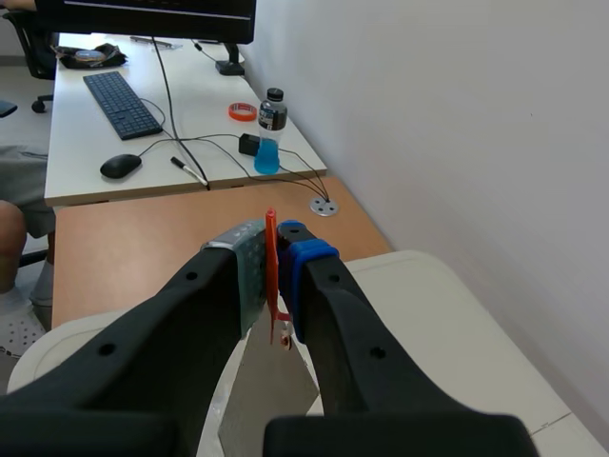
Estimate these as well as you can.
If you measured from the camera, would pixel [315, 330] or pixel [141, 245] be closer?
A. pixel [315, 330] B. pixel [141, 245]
A
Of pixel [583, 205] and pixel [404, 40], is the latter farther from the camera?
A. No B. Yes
B
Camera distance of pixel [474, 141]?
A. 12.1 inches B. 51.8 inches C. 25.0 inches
C
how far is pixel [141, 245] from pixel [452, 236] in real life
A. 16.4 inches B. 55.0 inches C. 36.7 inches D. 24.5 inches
D
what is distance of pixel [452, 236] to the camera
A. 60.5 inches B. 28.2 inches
B
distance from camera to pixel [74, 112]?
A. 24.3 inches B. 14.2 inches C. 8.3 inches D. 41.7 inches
D
